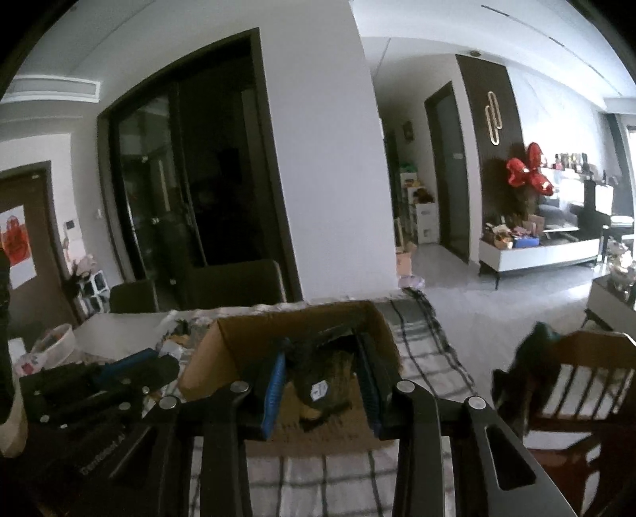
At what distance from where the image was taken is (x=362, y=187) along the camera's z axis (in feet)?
4.208

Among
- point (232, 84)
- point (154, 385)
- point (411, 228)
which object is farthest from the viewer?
point (411, 228)

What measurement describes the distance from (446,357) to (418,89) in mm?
3691

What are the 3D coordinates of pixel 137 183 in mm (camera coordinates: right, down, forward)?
(-1435, -705, 1413)

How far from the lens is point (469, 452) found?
1.90 inches

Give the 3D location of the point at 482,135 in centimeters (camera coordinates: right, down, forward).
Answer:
(151.1, -130.3, 166.9)

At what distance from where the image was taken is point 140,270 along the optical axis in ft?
5.431

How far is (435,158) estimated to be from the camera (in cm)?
280.8

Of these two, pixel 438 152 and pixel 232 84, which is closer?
pixel 232 84

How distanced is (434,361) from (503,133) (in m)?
2.513

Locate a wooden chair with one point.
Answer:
(576, 377)

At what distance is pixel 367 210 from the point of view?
1.328 metres

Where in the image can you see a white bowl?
(52, 341)

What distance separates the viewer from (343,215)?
1344mm

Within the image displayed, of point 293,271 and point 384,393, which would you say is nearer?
point 384,393

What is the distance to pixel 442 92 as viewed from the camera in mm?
2017

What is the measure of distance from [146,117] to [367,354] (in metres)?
2.157

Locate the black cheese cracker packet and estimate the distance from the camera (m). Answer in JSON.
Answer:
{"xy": [322, 381], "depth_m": 0.104}

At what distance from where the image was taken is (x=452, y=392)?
0.997 feet

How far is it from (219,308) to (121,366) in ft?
2.040
